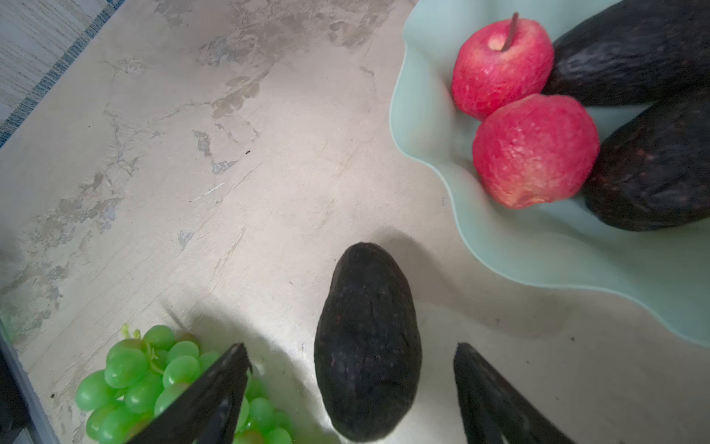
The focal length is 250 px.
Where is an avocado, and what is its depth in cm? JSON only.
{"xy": [368, 343], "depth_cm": 11.3}
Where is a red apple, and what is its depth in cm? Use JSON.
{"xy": [506, 56], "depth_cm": 13.8}
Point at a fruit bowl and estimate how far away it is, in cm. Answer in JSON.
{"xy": [560, 255], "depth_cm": 11.1}
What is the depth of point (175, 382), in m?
0.137
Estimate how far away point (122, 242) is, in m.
0.245
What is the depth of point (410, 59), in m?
0.141
